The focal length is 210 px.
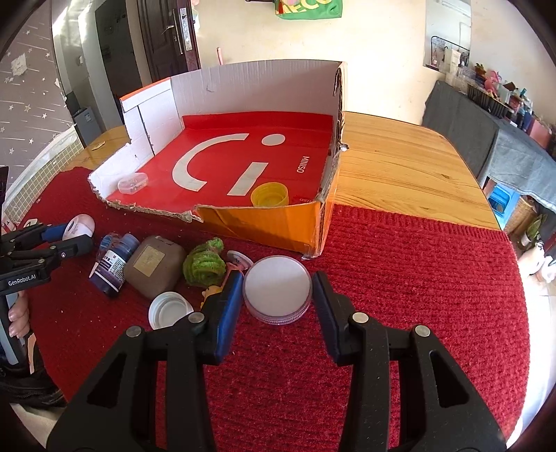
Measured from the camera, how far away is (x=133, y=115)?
23.5 cm

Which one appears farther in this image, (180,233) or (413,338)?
(180,233)

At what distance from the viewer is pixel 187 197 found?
216 mm

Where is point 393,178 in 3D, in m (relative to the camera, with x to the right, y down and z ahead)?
(0.145, -0.058, 0.227)

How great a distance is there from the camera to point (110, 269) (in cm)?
14.1

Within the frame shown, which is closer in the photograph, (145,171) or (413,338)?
(413,338)

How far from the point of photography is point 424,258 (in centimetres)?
15.2

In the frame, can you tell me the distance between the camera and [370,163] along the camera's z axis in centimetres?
24.6

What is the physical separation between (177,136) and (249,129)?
131 mm

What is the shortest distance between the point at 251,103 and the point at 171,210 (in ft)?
0.672

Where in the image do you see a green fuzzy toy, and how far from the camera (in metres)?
(205, 263), 0.141 metres

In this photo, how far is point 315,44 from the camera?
2.678 feet

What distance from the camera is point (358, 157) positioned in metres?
0.254

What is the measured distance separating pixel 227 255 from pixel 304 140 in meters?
0.200

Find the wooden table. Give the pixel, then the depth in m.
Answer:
[399, 166], 0.241 m

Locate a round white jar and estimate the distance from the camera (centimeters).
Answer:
(277, 289), 11.1 centimeters

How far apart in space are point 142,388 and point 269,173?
22.4 centimetres

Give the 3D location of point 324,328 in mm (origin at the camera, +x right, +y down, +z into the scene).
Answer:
(22, 44, 83)

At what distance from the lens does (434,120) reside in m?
0.795

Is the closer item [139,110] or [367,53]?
[139,110]
